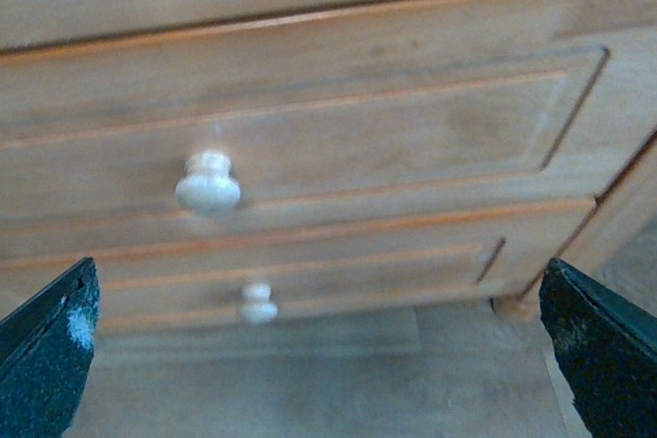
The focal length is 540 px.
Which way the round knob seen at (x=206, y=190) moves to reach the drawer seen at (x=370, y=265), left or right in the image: right.
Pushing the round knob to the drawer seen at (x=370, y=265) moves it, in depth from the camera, farther
